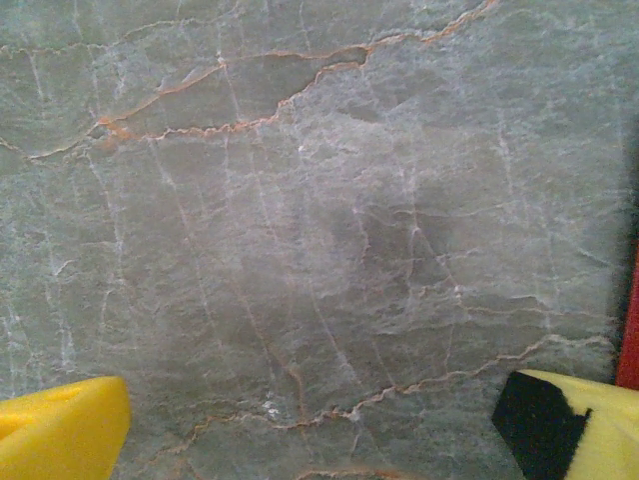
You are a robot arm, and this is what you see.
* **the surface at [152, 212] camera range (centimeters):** 10.5
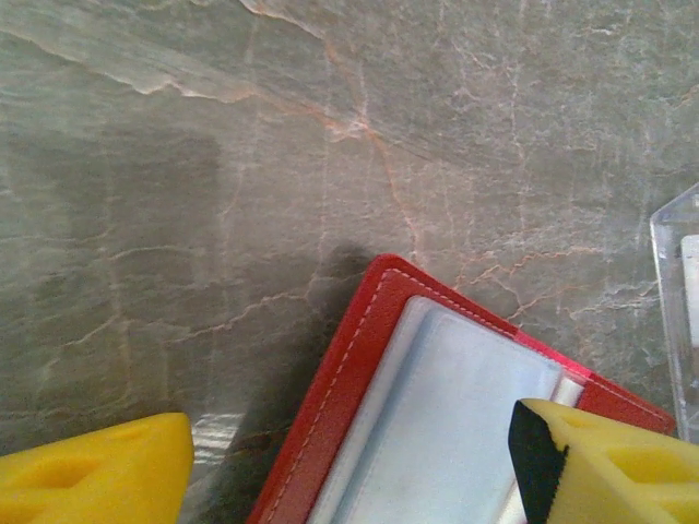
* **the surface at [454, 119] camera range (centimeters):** 11.2
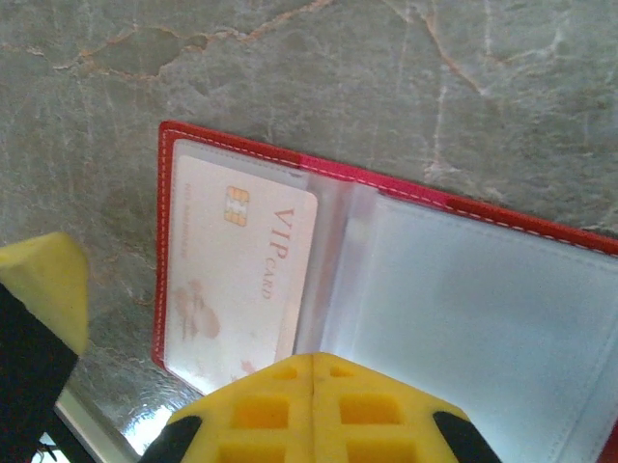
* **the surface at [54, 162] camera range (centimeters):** 18.7
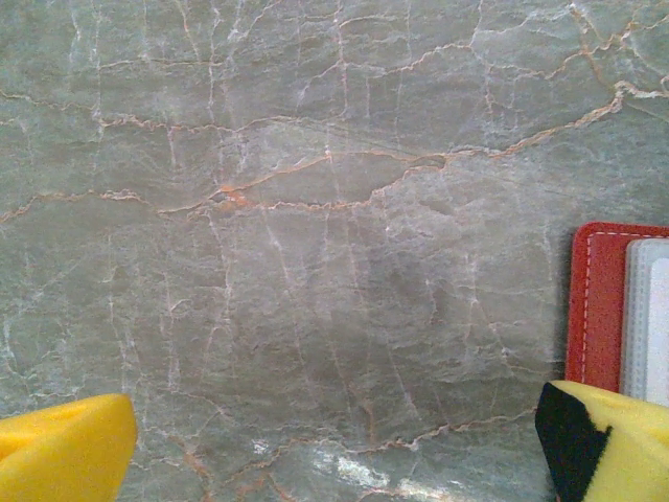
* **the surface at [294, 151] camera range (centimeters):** 13.6
